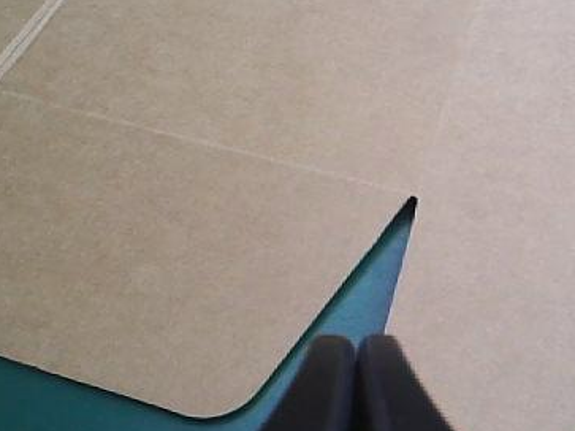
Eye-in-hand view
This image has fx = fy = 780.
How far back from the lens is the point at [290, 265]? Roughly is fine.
From where the picture was taken, the point at [290, 265] is about 27 centimetres away.
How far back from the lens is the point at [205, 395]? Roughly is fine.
From where the picture was taken, the point at [205, 395] is about 25 centimetres away.
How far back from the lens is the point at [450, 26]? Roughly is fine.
From where the picture was taken, the point at [450, 26] is about 34 centimetres away.
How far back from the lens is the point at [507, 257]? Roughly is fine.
From where the picture was taken, the point at [507, 257] is about 27 centimetres away.
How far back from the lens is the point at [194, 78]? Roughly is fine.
From where the picture was taken, the point at [194, 78] is about 32 centimetres away.
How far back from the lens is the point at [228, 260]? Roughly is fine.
From where the picture was taken, the point at [228, 260] is about 27 centimetres away.
